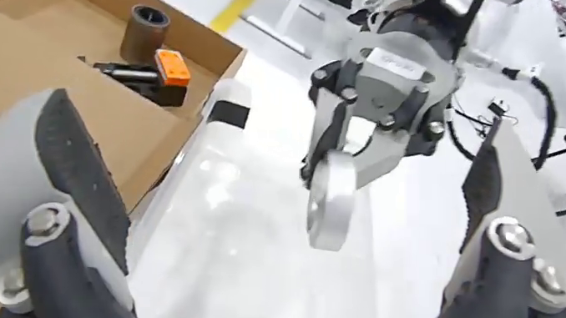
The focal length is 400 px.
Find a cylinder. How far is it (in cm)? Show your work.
Location: (149, 24)
Opposite edges: (125, 30), (164, 42)
Size in the image = √((164 - 125)² + (42 - 30)²) = 41 px
Real size ≈ 5.3 cm
Distance = focal length × real size / size in the image = 400 × 5.3 / 41 = 51.7 cm
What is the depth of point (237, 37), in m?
2.23
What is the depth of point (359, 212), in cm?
55.0
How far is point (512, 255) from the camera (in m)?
0.08
